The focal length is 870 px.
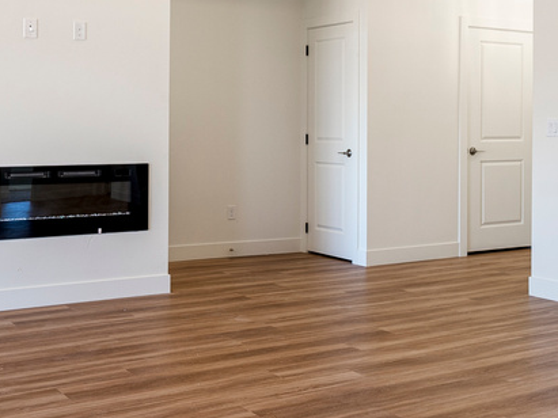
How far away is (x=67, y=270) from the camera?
5.67 metres

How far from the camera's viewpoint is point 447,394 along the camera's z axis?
143 inches

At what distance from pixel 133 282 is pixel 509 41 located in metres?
4.00

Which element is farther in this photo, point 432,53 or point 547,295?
point 432,53

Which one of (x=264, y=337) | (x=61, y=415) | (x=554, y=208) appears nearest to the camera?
(x=61, y=415)

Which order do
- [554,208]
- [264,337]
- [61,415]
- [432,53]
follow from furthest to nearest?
[432,53] → [554,208] → [264,337] → [61,415]

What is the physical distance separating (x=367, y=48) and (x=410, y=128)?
2.54ft

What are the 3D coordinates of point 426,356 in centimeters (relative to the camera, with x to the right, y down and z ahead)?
(73, 72, 424)

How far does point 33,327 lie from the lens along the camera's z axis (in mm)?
5039

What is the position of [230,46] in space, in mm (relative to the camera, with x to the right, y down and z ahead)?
(-407, -1384, 7404)

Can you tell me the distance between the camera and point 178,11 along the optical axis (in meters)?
7.17

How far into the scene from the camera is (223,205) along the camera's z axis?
294 inches

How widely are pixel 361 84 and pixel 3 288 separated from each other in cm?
310

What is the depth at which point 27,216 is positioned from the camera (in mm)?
5503

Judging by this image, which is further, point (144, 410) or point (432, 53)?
point (432, 53)

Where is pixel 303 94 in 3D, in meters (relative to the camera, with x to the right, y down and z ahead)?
(0.23, -1.03, 7.76)

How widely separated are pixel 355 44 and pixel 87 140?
2.46 m

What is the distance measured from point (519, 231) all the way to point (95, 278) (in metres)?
3.93

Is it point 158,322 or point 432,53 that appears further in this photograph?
point 432,53

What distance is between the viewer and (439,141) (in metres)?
7.27

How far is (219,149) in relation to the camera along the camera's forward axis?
7422mm

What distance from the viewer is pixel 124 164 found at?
574 cm

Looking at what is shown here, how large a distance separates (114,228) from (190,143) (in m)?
1.71
